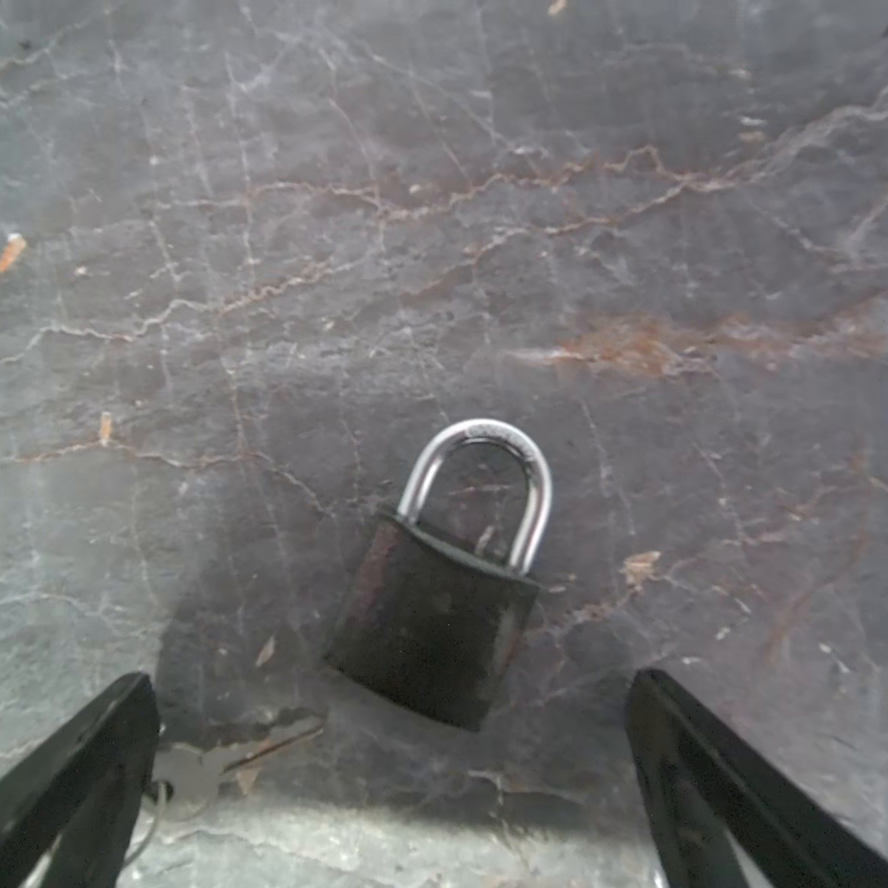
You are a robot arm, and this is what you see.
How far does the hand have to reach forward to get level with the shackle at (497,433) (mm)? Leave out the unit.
20
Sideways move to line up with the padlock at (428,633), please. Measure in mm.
right by 7
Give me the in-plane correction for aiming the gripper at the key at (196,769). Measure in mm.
left by 39, down by 17
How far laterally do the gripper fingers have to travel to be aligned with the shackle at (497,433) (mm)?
right by 20
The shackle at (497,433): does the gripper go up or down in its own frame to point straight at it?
up
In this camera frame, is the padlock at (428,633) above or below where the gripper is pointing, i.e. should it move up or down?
up
